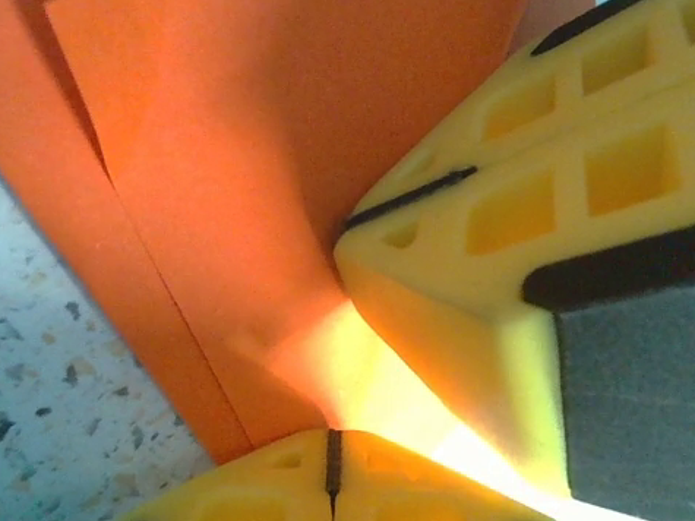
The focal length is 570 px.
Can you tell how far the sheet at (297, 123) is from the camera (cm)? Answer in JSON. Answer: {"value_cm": 7.4}
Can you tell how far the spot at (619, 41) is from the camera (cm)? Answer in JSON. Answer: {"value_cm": 6.7}
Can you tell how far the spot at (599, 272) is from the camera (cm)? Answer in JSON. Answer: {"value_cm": 4.6}
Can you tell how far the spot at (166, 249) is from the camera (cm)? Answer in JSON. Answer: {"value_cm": 6.9}
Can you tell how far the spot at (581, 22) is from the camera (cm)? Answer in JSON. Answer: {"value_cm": 7.5}
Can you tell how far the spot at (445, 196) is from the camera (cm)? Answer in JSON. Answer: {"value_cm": 6.9}
